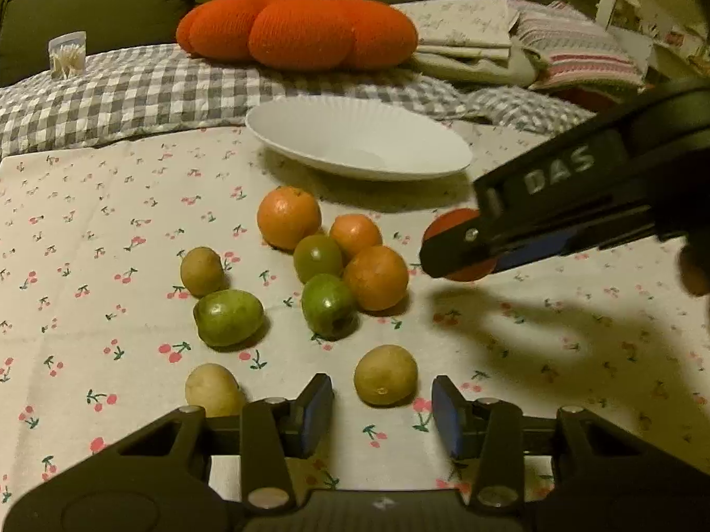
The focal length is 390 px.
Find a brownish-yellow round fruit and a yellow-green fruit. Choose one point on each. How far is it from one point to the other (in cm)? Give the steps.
Brownish-yellow round fruit: pixel (386, 370), depth ≈ 15.9 cm
Yellow-green fruit: pixel (203, 276), depth ≈ 19.3 cm
Gap across the image ≈ 10.5 cm
Depth gap = 19.3 − 15.9 = 3.4 cm
Distance = √(gap across the image² + depth gap²) = √(10.5² + 3.4²) = 11.0 cm
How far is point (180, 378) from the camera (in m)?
0.160
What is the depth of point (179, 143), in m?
0.345
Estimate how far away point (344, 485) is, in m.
0.135
